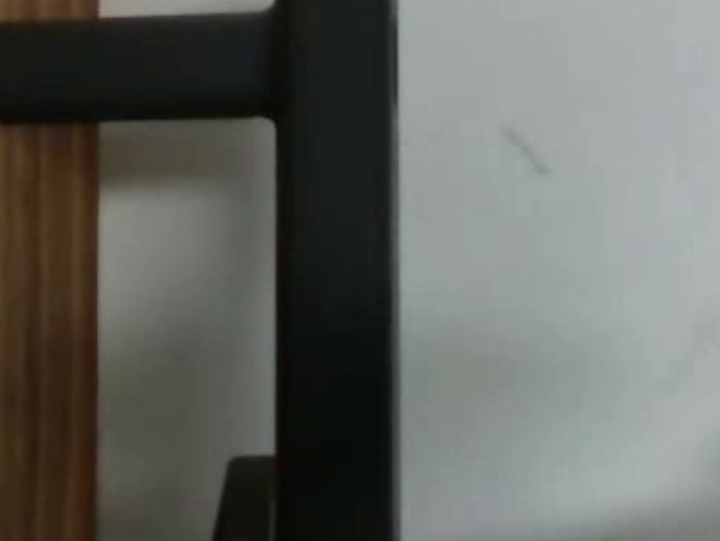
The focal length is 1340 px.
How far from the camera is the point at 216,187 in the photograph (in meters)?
0.232

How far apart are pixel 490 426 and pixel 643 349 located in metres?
0.029

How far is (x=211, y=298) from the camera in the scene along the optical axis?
231 millimetres

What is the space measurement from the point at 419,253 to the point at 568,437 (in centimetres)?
4.0

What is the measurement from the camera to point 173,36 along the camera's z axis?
17.6cm

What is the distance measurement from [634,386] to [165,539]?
0.084 meters

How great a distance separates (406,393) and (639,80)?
0.066 meters

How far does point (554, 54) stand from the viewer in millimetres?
230

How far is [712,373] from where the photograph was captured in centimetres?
22.1

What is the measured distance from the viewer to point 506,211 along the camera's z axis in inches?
9.01

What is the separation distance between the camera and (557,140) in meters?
0.229

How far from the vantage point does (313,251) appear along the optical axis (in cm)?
15.4

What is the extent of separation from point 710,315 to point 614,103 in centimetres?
3.9

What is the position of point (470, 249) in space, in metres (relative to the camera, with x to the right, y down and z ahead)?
(0.019, -0.004, 0.229)

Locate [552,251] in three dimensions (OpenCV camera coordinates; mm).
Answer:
(33, -3, 227)

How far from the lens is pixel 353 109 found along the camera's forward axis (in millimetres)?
157

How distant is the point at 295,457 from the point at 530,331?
3.35 inches

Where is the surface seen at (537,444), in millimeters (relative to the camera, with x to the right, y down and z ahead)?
(30, 29, 224)
